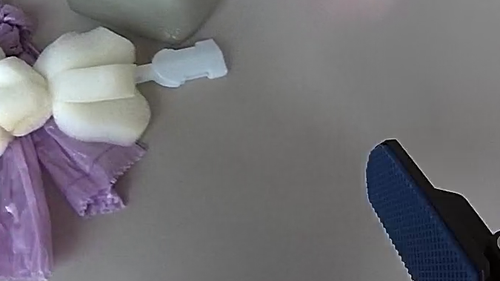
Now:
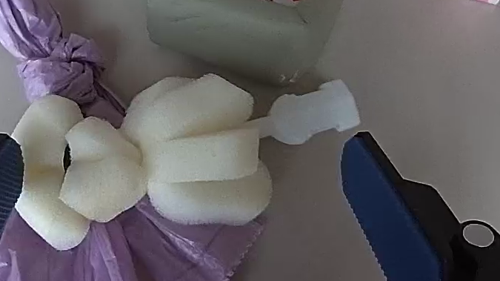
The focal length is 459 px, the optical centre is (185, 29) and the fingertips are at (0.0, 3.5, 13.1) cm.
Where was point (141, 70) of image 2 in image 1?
[58, 30]
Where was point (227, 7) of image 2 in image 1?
out of view
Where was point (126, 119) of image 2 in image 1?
[38, 59]
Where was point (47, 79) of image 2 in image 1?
out of view
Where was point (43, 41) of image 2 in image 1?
out of view
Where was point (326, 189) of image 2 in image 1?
[200, 126]
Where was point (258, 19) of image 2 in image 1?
out of view
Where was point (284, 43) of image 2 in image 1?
[164, 6]
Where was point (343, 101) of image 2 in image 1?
[212, 55]
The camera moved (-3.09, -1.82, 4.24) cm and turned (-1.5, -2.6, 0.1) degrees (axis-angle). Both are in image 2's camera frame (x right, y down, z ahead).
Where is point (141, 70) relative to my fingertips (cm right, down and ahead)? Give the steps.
In image 1: (58, 30)
Lens distortion: small
Corrected for the turn = (58, 30) rotated by (1.5, 2.6, -0.1) degrees = (80, 18)
Disparity in x = 80 - 141 = -61 px
Pixels from centre = 80 - 185 = -105 px
Depth = (focal length * move right - pixels from centre * move ahead) / disparity = (459 * (-3.09) - (-105) * 4.24) / (-61) = (-1418.31 - (-445.2)) / (-61) = -973.11 / (-61) = 16.0 cm
Right of the camera = (x - centre x) * depth / focal length = (141 - 185) * 16.0 / 459 = -1.5 cm
Down from the camera = (y - centre y) * depth / focal length = (70 - 29) * 16.0 / 459 = 1.4 cm
From the fingertips = (right, down, depth) - fingertips = (-1.5, 1.4, 16.0) - (0.0, 3.5, 13.1) = (-1.5, -2.1, 2.9) cm
Between the fingers? no
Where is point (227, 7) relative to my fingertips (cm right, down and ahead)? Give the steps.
In image 1: out of view, so can't triangulate
Estimated depth: about 14.5 cm
Right of the camera = (x - centre x) * depth / focal length = (227 - 185) * 14.5 / 459 = 1.3 cm
Down from the camera = (y - centre y) * depth / focal length = (7 - 29) * 14.5 / 459 = -0.7 cm
From the fingertips = (right, down, depth) - fingertips = (1.3, -0.7, 14.5) - (0.0, 3.5, 13.1) = (1.3, -4.2, 1.4) cm
Between the fingers? no
